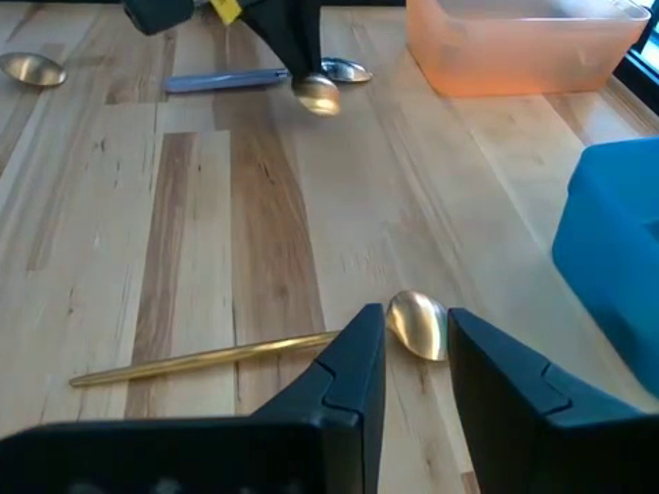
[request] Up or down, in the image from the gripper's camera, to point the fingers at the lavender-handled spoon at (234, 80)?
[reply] Move up in the image.
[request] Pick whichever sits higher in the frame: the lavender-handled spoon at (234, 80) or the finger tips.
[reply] The lavender-handled spoon at (234, 80) is higher in the frame.
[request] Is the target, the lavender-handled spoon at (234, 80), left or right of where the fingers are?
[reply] For the lavender-handled spoon at (234, 80), it's left.
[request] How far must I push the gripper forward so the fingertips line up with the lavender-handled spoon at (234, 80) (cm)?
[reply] Approx. 27.9 cm.
